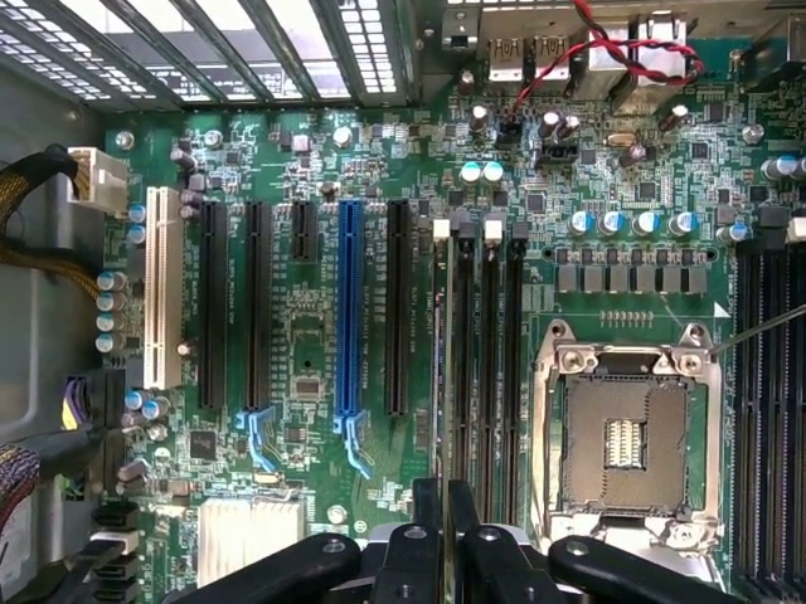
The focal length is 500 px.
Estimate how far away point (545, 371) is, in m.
0.208
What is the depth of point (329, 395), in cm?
21.8
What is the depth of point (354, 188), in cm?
21.7
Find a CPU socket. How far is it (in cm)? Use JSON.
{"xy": [625, 442], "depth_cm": 20.6}
